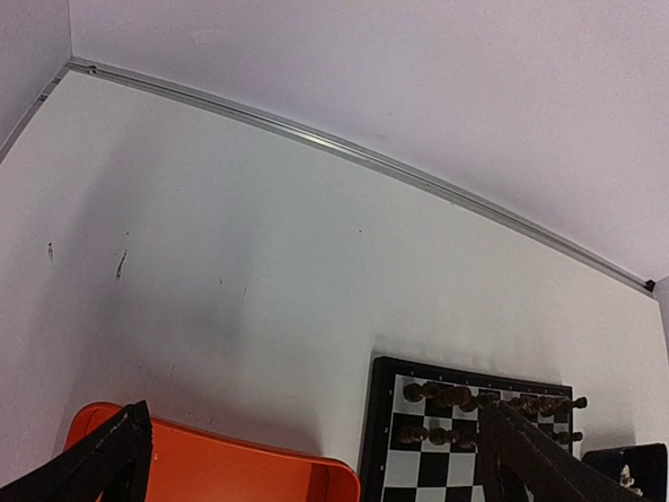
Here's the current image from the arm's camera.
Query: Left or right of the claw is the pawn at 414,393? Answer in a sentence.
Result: In this image, the pawn at 414,393 sits on the gripper's right.
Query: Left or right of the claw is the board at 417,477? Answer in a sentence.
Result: In this image, the board sits on the gripper's right.
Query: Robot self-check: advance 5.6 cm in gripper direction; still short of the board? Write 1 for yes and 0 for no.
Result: 1
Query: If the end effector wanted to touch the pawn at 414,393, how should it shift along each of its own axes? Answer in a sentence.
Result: The TCP reaches the pawn at 414,393 after a tool-frame translation of 8.3 cm right, 15.8 cm down and 15.0 cm forward.
